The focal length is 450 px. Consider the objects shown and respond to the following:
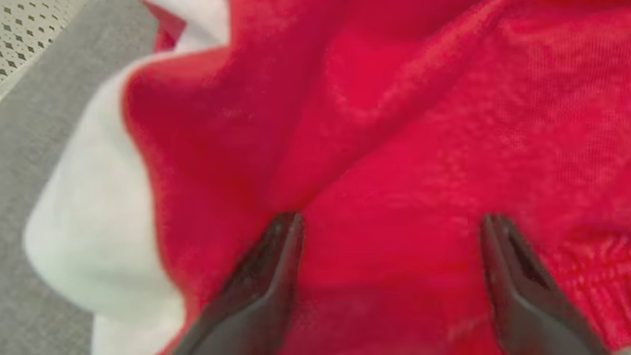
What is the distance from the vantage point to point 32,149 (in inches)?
4.59

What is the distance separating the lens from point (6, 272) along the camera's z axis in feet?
0.353

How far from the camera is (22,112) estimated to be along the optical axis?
0.123 meters

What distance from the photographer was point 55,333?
101 mm

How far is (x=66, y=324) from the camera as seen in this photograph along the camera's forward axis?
0.101 metres

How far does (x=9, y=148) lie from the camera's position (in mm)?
118
